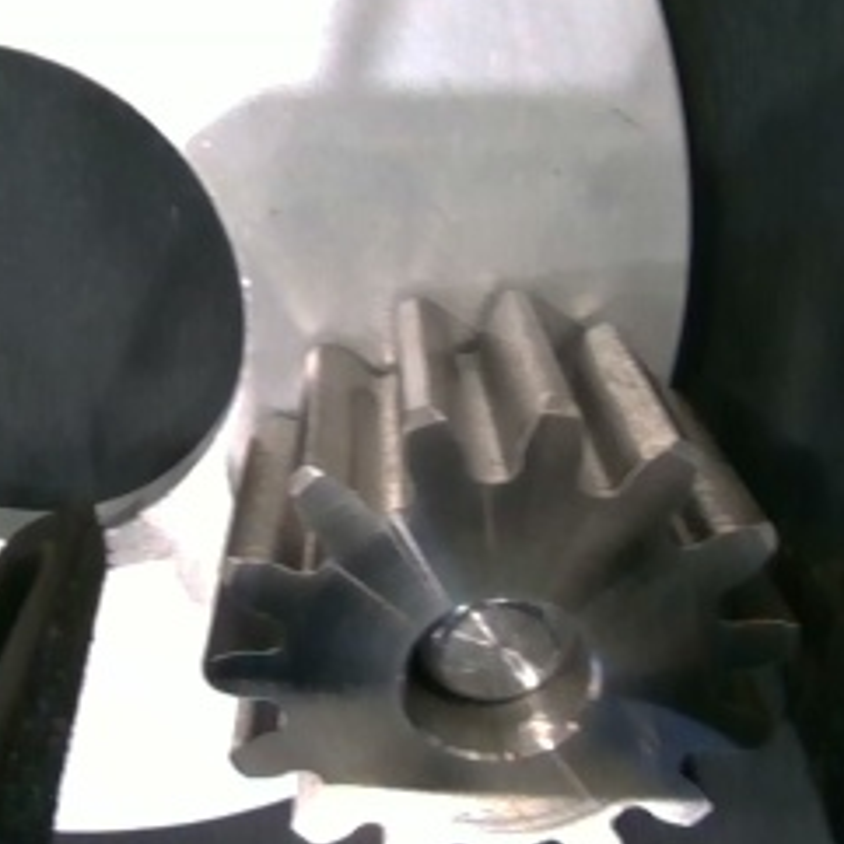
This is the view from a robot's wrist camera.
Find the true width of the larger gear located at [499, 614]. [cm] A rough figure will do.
Approx. 5 cm.
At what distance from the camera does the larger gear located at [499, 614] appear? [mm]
Approx. 103 mm.
